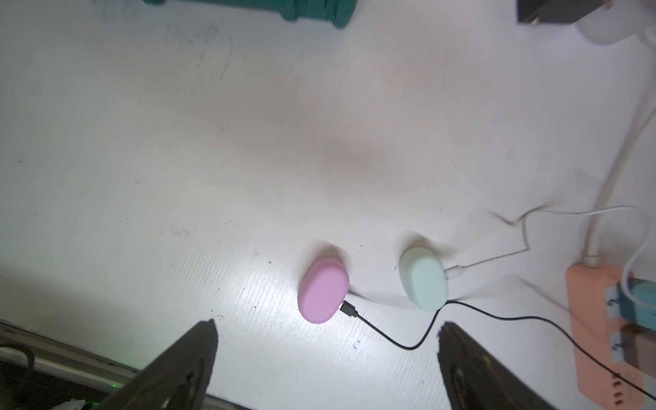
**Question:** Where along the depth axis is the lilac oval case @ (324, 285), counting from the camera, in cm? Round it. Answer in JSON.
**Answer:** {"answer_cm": 22}

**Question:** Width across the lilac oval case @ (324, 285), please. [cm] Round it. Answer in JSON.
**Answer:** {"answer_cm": 4}

